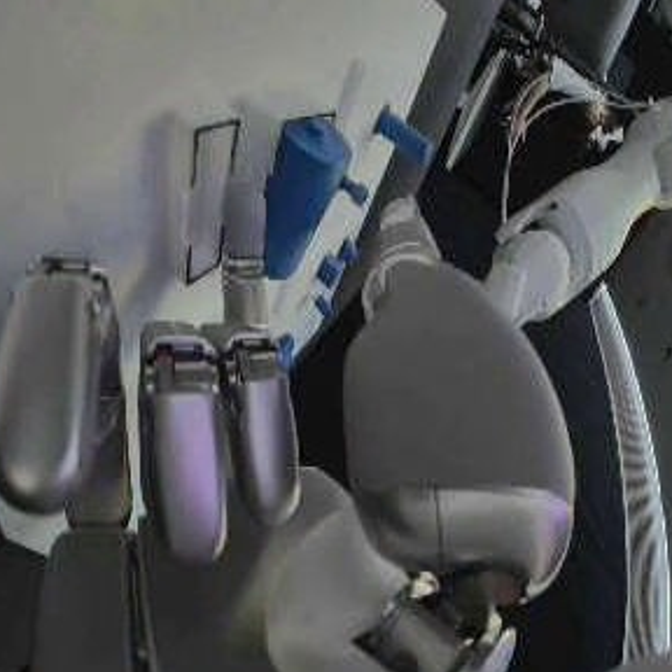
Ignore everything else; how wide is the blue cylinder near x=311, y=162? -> 2.5 centimeters
